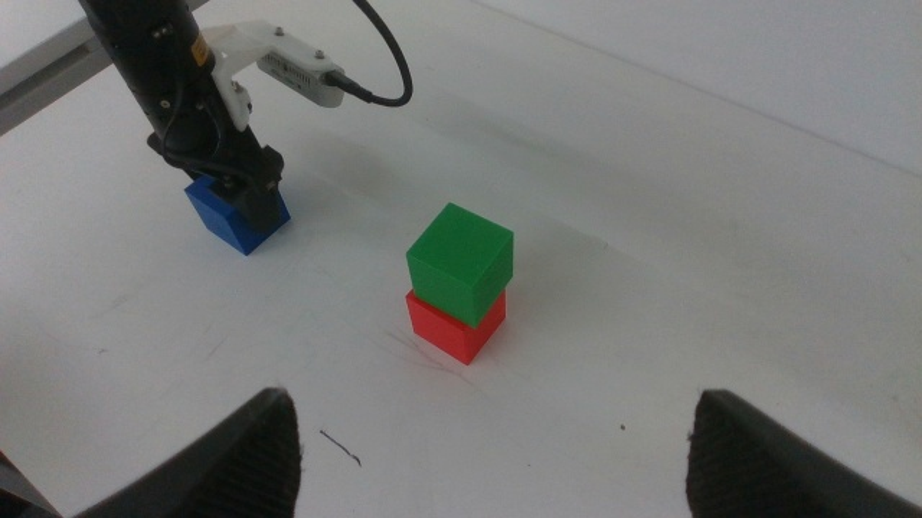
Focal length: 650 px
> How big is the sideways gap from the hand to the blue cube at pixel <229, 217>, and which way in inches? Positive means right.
-7.4
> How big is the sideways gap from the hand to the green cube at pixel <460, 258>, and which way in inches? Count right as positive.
-0.3
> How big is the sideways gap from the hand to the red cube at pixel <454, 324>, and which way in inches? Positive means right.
-0.5
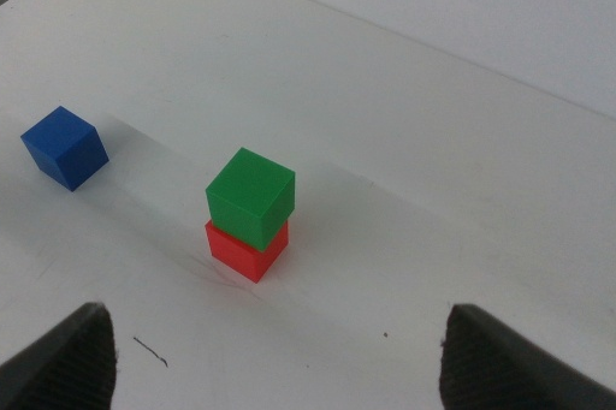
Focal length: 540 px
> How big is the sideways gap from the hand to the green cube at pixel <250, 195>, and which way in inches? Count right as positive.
-0.3
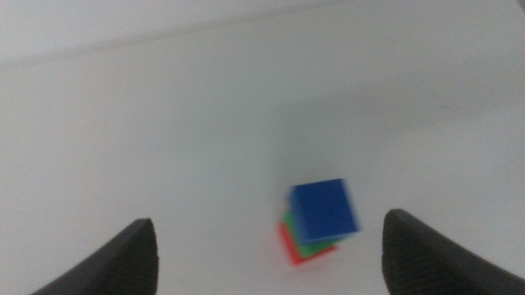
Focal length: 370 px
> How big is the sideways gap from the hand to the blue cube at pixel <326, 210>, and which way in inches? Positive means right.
+2.1
